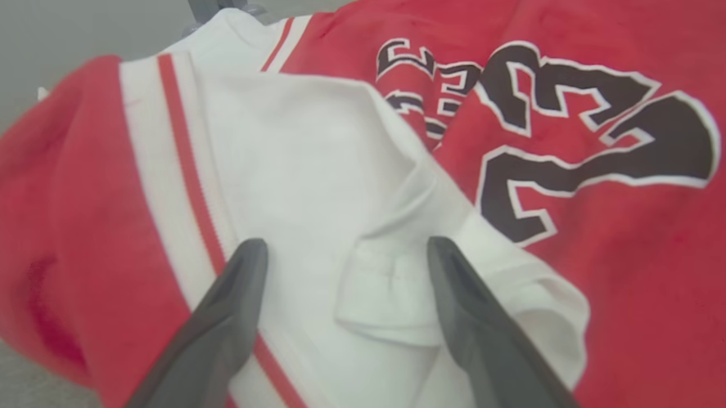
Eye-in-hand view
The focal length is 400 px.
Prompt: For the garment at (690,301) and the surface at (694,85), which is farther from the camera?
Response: surface at (694,85)

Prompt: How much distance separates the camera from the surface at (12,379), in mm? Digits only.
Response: 116

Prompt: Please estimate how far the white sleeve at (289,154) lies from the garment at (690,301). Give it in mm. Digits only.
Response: 121

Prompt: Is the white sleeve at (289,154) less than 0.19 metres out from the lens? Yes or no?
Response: Yes

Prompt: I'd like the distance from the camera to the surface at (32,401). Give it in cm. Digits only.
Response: 11.2

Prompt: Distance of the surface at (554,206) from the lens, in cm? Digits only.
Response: 13.7

